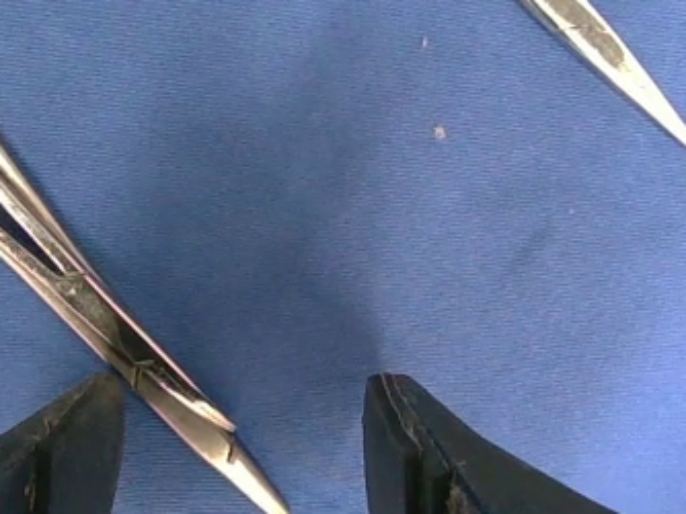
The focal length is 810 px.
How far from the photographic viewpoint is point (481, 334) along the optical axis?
6.21 inches

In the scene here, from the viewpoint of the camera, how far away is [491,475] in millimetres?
93

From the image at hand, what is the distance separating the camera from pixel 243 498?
0.157 meters

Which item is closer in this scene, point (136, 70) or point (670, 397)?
point (136, 70)

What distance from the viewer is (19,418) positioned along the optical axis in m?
0.145

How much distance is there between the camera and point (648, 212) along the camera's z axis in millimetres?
158

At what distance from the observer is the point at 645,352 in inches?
6.50

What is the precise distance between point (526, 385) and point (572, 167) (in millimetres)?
43

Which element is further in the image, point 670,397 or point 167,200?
point 670,397

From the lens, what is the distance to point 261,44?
0.137 metres

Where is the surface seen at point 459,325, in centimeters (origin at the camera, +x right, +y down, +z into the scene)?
(2.2, 1.3, 15.6)

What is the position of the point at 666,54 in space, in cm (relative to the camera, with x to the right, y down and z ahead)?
(5.8, -3.6, 15.0)

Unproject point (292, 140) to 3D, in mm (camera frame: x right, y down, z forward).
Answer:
(-9, -20, 142)

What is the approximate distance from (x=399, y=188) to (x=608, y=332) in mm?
52

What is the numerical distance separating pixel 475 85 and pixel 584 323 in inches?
2.03

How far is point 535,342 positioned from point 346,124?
5.7 cm

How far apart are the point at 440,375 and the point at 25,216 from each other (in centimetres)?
8.2

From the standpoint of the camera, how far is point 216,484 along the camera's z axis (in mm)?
155

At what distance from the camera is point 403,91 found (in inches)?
5.65
